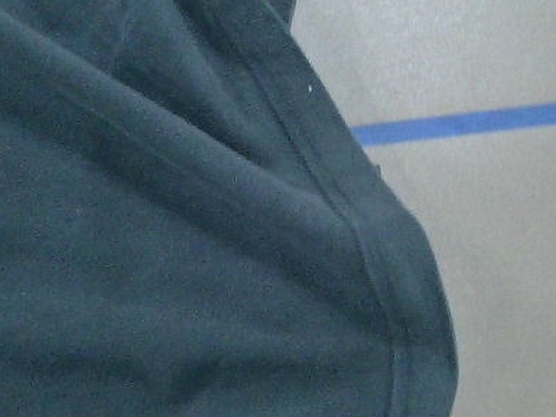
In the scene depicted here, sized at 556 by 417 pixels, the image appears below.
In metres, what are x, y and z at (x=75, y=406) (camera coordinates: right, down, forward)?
(-0.072, 0.070, 0.233)

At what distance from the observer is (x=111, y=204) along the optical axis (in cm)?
25.9

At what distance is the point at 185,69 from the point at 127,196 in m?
0.055

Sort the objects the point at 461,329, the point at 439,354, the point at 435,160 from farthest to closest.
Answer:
1. the point at 435,160
2. the point at 461,329
3. the point at 439,354

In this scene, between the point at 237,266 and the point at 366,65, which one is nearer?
the point at 237,266

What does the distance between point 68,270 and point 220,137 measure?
7.7cm

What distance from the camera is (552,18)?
0.978ft

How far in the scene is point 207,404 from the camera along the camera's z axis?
0.232 m

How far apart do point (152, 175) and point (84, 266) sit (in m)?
0.043

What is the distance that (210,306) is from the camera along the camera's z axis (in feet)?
0.798

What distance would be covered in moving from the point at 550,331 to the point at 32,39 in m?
0.234

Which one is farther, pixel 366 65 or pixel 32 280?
pixel 366 65

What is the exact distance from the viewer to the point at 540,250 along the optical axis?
262 mm

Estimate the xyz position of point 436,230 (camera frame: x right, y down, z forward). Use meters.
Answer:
(0.063, 0.009, 0.265)

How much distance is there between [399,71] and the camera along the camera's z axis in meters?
0.289

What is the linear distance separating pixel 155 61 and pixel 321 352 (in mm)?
131

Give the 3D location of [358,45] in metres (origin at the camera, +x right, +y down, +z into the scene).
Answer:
(0.035, -0.071, 0.294)

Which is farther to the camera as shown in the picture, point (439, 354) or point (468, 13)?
point (468, 13)

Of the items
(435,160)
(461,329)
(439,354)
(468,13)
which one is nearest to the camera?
(439,354)

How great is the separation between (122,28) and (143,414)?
0.507 ft

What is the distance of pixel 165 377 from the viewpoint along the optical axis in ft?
0.774

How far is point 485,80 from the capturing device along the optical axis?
28.8 cm

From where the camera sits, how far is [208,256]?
0.816ft
